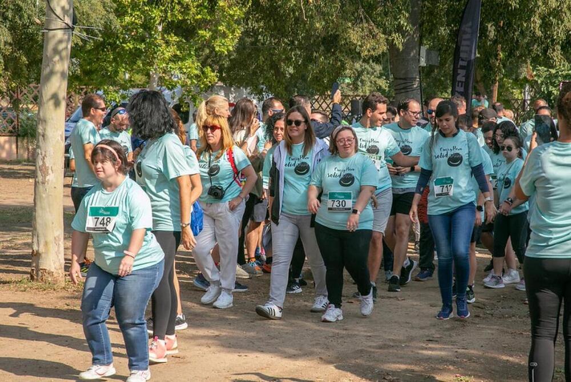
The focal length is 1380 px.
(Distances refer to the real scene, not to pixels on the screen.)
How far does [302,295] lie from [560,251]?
7097 millimetres

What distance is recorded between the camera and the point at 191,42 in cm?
3235

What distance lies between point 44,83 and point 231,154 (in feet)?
7.26

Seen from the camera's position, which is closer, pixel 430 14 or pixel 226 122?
pixel 226 122

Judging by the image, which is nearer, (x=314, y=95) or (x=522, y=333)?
(x=522, y=333)

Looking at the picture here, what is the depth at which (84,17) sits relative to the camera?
34386 millimetres

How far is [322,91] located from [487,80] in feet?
32.3

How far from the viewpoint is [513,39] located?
23.3 m

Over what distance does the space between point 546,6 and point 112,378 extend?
47.6ft

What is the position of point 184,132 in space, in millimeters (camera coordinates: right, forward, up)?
(-896, 12253, 520)

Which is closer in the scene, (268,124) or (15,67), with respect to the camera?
(268,124)

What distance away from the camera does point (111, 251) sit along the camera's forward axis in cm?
860

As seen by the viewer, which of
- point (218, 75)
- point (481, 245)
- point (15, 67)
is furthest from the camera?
point (218, 75)

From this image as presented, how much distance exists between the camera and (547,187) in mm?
7577

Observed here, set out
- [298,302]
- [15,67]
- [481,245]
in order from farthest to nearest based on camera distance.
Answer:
[15,67]
[481,245]
[298,302]

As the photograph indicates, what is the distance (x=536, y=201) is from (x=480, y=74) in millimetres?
32516

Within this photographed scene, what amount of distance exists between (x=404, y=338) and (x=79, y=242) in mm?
3296

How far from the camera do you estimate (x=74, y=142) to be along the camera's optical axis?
576 inches

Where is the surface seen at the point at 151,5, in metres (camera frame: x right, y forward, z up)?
(-2.96, 30.38, 4.09)

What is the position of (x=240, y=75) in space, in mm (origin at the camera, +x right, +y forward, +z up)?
(-1425, 43247, 3611)

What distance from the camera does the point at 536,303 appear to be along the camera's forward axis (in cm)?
756

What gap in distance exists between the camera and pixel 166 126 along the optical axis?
32.8 feet

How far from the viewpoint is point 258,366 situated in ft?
31.8
